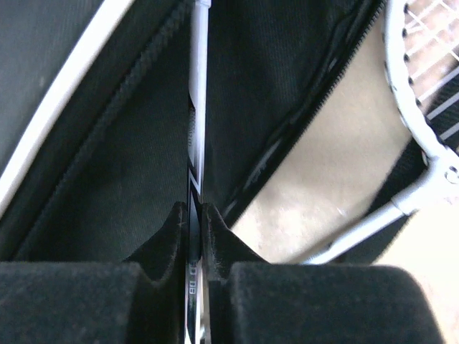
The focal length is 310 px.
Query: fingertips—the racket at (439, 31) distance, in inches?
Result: 5.1
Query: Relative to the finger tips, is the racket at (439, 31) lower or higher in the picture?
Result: higher
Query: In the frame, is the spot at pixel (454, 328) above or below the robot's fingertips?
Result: below
